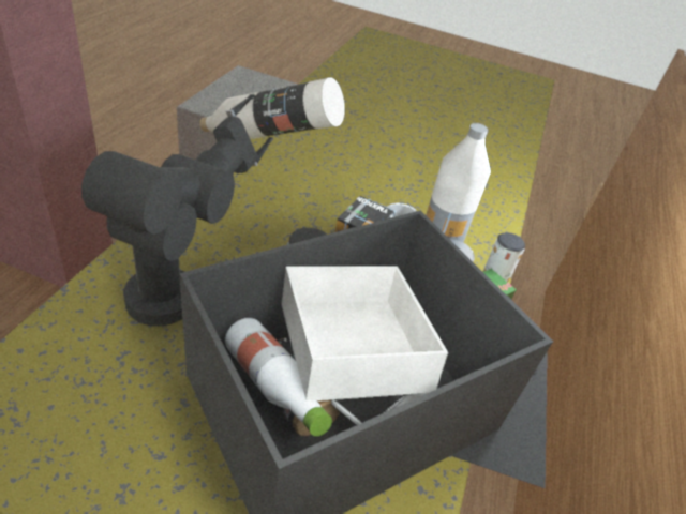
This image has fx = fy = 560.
How far does the spot at pixel (x=339, y=424) lie from the point of view of this shot? Roughly is fine. Reply in plain English.
Depth: 84 cm.
Does the bottle at (x=460, y=184) fall at a range of less than 50 cm from the camera?
No.
The spot at pixel (x=81, y=213) nearer to the lens than the spot at pixel (x=113, y=319)?
No.
In this photo, does the spot at pixel (x=520, y=299) lie less than 410 cm from the point the shot was taken from?
Yes.
Can you tell me which is farther away, the can at (x=505, y=255) or the spot at pixel (x=459, y=119)? Reply in plain English.
The spot at pixel (x=459, y=119).
What's the 3D distance the spot at pixel (x=520, y=299) to the spot at pixel (x=459, y=119)? Roughly is fine. Reply in plain English.
Around 113 cm.
